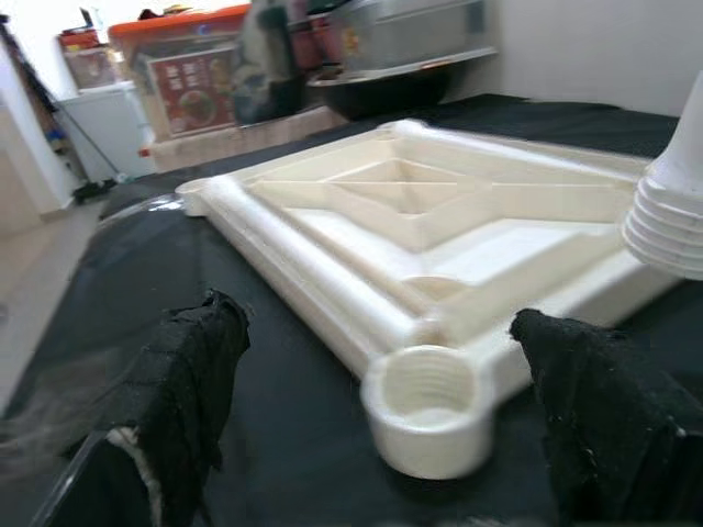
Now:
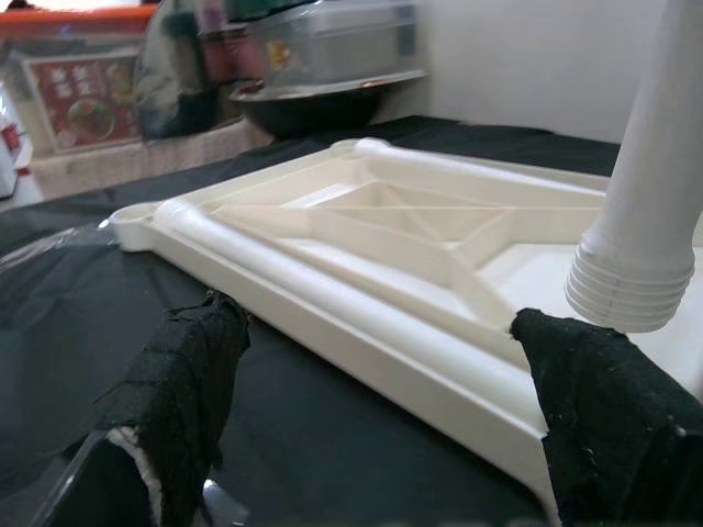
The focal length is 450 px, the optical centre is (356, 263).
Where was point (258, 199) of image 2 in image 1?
[295, 175]
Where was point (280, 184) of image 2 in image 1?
[317, 163]
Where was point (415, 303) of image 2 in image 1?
[355, 261]
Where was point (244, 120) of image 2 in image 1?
[324, 103]
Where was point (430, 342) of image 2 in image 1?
[347, 291]
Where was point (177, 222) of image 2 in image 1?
[219, 194]
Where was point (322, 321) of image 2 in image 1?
[281, 271]
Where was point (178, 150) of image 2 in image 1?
[267, 133]
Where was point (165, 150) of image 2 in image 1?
[256, 133]
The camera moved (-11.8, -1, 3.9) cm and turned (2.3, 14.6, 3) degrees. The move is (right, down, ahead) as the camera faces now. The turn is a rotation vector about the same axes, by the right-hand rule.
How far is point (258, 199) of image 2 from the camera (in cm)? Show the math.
Match in image 1: (295, 175)
Lens distortion: small
Corrected for the turn = (295, 175) rotated by (-2.3, -14.6, -3) degrees = (168, 195)
Parallax in x = 168 - 258 = -90 px
Pixels from centre = 168 - 356 = -188 px
Depth = (focal length * move right - pixels from centre * move ahead) / parallax = (450 * (-11.8) - (-188) * 3.9) / (-90) = (-5310 - (-733.2)) / (-90) = -4576.8 / (-90) = 50.9 cm
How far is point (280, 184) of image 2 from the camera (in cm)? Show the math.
Match in image 1: (317, 163)
Lens distortion: small
Corrected for the turn = (317, 163) rotated by (-2.3, -14.6, -3) degrees = (192, 182)
Parallax in x = 192 - 280 = -88 px
Pixels from centre = 192 - 356 = -164 px
Depth = (focal length * move right - pixels from centre * move ahead) / parallax = (450 * (-11.8) - (-164) * 3.9) / (-88) = (-5310 - (-639.6)) / (-88) = -4670.4 / (-88) = 53.1 cm
